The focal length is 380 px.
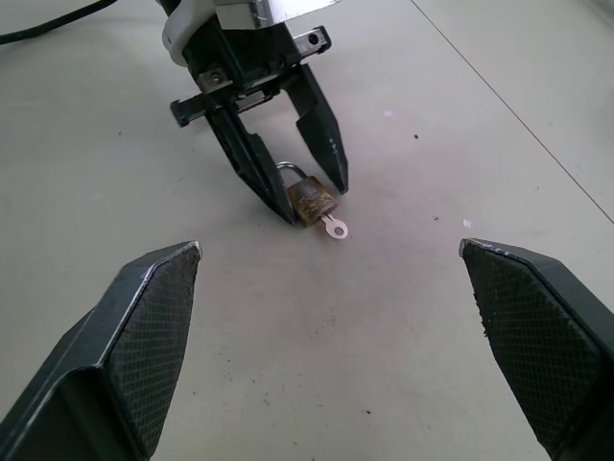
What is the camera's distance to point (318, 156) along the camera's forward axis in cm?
22.7

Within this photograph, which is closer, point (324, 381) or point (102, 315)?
point (102, 315)

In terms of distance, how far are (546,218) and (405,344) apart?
13.9cm

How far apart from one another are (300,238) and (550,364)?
158mm

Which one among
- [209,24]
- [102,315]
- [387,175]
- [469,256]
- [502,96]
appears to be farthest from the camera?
[502,96]

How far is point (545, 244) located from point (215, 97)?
0.708ft

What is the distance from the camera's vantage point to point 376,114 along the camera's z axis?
0.273 meters

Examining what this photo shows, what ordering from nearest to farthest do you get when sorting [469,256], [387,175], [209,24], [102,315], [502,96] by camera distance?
[102,315] → [469,256] → [209,24] → [387,175] → [502,96]

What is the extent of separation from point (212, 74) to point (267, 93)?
1.56 inches

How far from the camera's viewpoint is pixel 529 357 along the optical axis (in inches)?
2.85

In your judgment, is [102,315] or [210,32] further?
[210,32]

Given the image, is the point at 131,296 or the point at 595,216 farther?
the point at 595,216

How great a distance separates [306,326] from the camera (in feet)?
0.629

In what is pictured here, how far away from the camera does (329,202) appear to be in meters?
0.219

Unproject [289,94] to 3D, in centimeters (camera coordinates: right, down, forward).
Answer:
(-0.8, -8.0, 22.3)

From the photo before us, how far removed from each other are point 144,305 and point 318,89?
0.178 meters

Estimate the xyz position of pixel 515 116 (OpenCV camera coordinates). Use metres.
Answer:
(0.168, -0.089, 0.297)

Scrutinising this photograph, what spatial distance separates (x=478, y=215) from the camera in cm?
24.1

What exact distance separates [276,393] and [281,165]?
0.132m

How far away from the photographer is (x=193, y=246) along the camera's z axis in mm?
98

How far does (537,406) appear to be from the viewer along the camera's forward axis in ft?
0.230

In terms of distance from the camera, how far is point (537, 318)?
0.070 m

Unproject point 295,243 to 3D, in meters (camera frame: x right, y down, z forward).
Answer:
(-0.005, 0.008, 0.214)
